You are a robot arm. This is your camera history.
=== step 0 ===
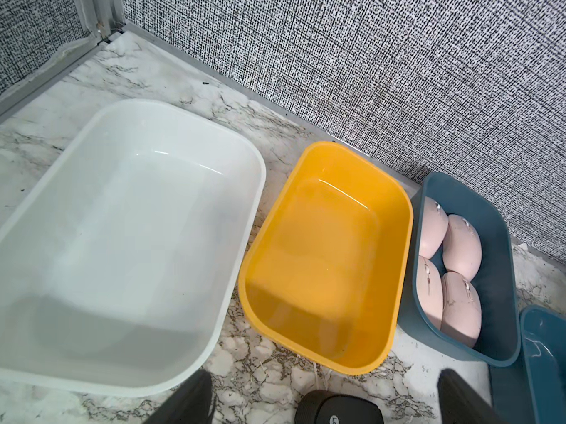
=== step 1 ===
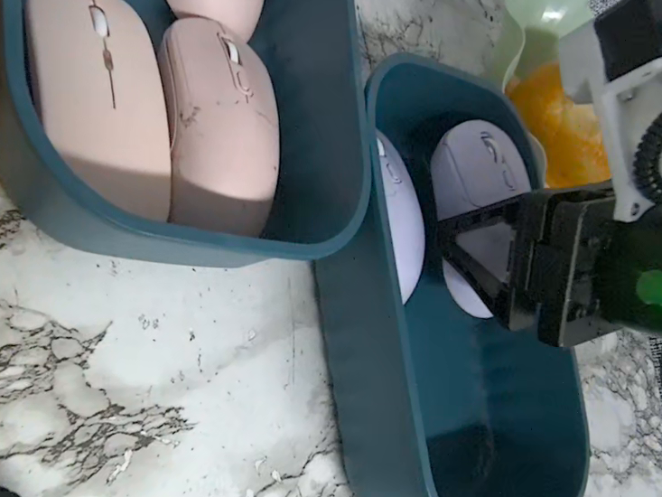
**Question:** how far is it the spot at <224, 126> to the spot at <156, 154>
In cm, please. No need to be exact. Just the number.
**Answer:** 3

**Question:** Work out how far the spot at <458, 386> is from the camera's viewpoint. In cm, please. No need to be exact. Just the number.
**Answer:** 40

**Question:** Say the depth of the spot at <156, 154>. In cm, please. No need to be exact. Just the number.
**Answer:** 25

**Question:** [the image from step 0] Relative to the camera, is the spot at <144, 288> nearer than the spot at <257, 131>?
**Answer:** Yes.

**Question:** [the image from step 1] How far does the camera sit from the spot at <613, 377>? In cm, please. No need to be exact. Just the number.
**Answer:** 57

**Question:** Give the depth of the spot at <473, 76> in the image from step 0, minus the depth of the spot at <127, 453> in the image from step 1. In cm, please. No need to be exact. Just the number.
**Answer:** 12

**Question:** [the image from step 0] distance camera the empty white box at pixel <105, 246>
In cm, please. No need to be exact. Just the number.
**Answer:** 29

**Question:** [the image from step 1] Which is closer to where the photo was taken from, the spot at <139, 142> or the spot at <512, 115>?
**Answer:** spot at <139, 142>

